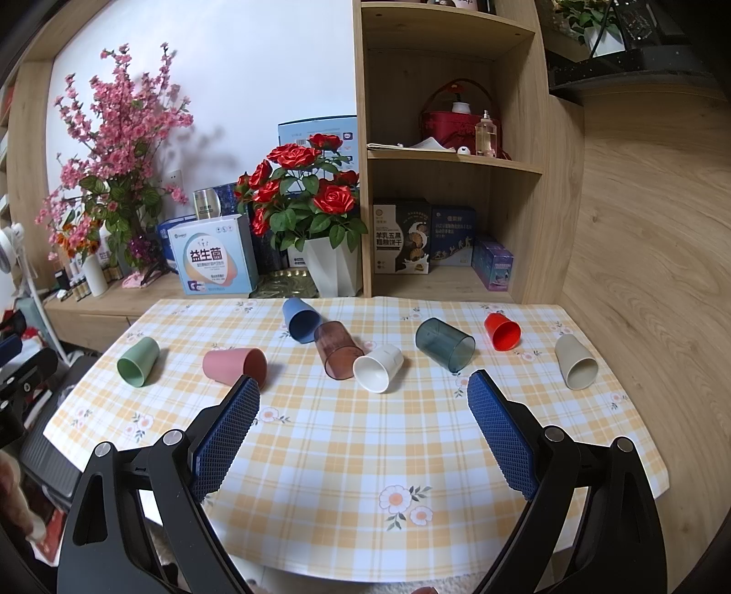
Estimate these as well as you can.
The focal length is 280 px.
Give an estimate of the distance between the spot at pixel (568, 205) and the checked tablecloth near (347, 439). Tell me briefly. My estimate is 69.5 centimetres.
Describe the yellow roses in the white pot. The roses in the white pot are red, not yellow.
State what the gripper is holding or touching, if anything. Nothing
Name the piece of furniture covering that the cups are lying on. A checked tablecloth
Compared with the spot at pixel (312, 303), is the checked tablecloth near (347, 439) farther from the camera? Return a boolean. false
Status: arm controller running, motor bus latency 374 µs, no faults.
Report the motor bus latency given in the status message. The motor bus latency is 374 µs.
